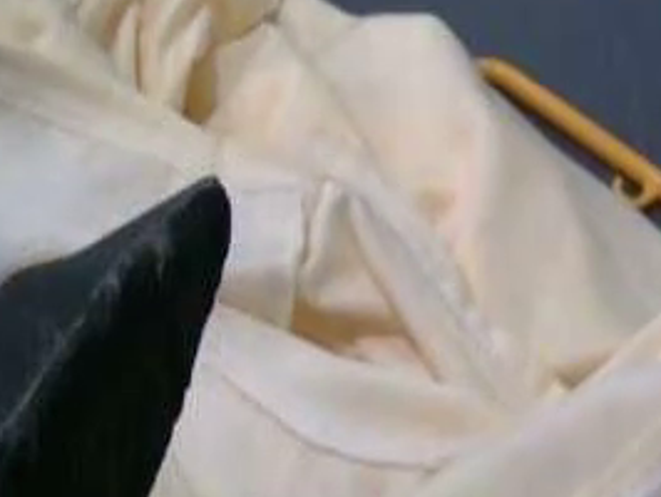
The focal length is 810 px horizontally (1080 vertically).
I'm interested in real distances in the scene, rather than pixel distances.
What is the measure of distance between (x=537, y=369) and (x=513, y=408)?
17 millimetres

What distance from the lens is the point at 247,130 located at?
398 mm

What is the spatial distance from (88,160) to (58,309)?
0.871ft

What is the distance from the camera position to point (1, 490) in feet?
0.247

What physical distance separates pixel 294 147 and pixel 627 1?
307 millimetres

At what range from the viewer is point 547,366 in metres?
0.273

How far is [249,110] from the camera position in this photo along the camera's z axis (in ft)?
1.337

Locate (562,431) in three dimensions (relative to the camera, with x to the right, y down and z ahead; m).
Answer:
(0.069, 0.041, 0.235)

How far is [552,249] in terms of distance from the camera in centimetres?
30.5

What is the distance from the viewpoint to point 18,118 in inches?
14.40

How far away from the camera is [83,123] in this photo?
35.9 cm

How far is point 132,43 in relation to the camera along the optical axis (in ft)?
1.424

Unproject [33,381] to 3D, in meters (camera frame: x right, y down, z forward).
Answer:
(-0.027, 0.009, 0.082)

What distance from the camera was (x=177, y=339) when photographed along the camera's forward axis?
4.24 inches

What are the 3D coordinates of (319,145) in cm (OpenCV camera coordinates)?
(-0.4, -3.4, 36.1)

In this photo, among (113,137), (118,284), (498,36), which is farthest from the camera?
(498,36)

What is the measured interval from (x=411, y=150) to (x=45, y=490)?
0.982 ft

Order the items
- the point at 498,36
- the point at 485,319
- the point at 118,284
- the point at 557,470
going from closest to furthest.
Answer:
1. the point at 118,284
2. the point at 557,470
3. the point at 485,319
4. the point at 498,36

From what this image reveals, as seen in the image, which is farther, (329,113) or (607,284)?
(329,113)

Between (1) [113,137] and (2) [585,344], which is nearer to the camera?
(2) [585,344]

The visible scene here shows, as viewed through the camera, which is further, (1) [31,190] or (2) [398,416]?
(1) [31,190]

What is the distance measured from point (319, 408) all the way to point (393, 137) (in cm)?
14.0

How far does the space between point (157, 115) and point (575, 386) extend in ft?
0.631
